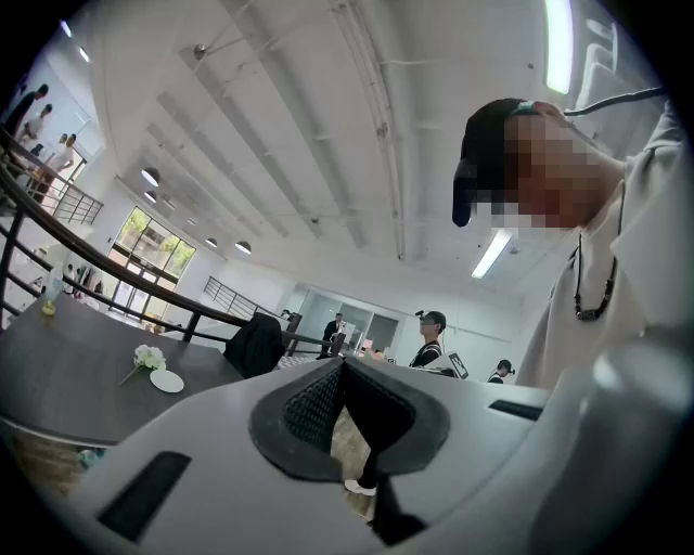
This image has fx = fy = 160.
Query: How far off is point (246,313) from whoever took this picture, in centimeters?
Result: The z-distance from the camera to point (246,313) is 484.3 cm.
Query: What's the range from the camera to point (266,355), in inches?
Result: The distance between the lens and point (266,355) is 50.8 in.
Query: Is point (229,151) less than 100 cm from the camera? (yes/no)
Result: No
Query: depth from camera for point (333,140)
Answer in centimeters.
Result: Point (333,140) has a depth from the camera of 208.1 cm.
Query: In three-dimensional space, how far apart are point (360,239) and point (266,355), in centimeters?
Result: The Euclidean distance from point (360,239) to point (266,355) measures 342.3 cm.
